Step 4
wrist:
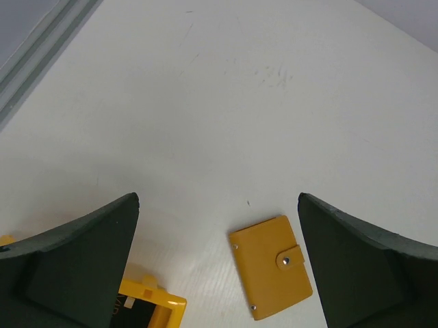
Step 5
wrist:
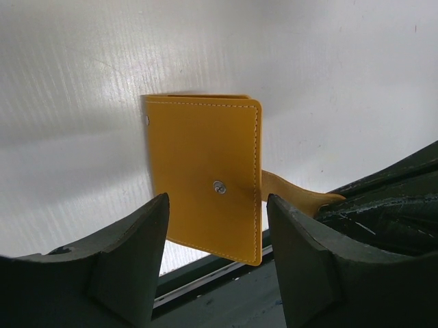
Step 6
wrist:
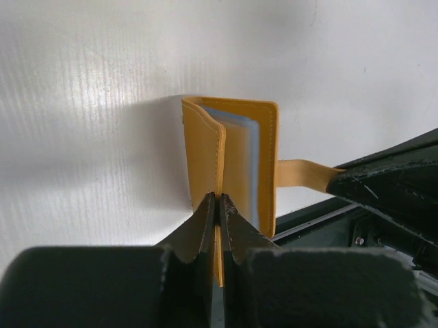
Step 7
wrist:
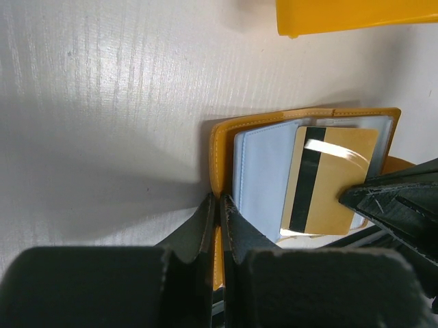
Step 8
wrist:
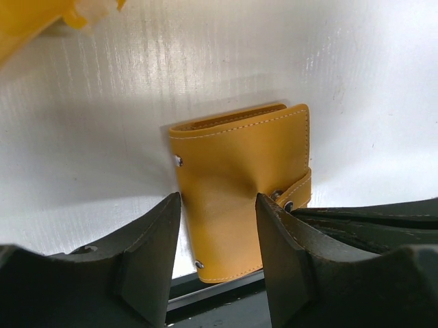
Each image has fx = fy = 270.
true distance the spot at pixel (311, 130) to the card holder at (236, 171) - 67 millimeters
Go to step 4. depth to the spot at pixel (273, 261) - 319 millimeters
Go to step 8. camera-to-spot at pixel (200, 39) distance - 128 millimeters
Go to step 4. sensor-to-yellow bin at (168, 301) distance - 226 millimeters
